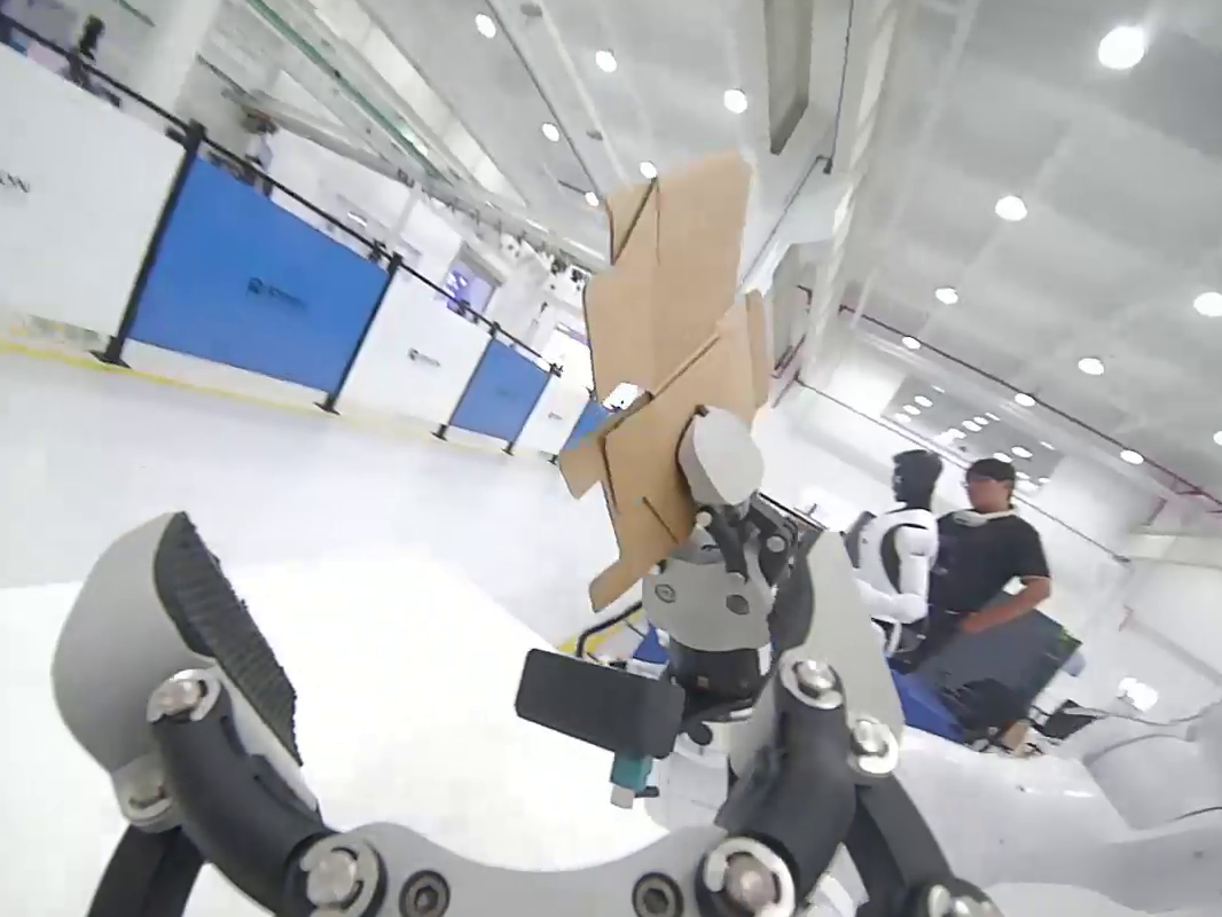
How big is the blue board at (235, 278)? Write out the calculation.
Real size ≈ 118.8 cm
Endpoints: (160, 246), (362, 332)
Size in the image = √((362 - 160)² + (332 - 246)²) = 220 px
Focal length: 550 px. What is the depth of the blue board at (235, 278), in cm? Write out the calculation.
Depth = focal length × real size / size in the image = 550 × 118.8 / 220 = 297.0 cm
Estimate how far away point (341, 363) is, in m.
3.529
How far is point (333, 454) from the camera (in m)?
2.998
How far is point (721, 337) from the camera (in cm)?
23.0
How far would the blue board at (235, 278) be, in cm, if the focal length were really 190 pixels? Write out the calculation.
Depth = focal length × real size / size in the image = 190 × 118.8 / 220 = 102.6 cm
